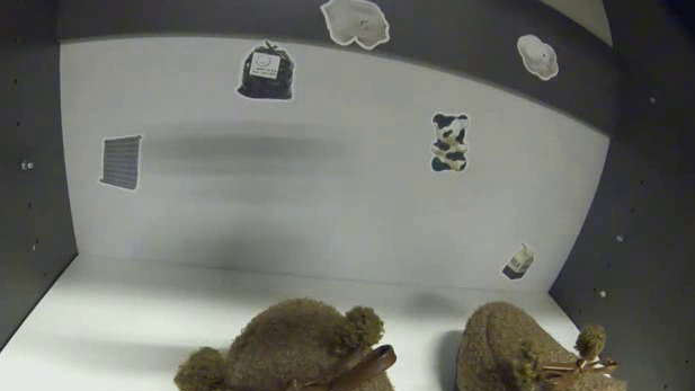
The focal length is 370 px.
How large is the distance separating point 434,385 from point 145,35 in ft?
1.139

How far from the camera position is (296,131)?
27.1 cm

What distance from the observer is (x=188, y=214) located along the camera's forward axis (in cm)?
27.6

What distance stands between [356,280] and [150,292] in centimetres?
19.1

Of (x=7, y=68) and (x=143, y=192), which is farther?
(x=143, y=192)

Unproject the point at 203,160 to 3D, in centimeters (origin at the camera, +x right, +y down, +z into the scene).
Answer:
(-10.9, -3.3, 26.2)

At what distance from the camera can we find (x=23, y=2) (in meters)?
0.136

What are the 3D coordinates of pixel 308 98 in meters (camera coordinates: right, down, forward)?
(-0.025, -0.082, 0.264)

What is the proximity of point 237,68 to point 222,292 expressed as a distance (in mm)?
195

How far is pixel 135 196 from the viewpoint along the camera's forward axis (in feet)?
0.843

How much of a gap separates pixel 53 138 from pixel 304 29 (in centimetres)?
21.4

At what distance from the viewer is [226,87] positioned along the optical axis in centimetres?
24.5

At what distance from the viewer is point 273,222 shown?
29.7cm

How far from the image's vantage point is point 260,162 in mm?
274

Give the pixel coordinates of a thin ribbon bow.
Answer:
(300,390)

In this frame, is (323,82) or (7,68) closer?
(7,68)

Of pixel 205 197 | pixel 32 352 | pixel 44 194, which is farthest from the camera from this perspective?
pixel 205 197

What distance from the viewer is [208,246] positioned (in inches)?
11.43
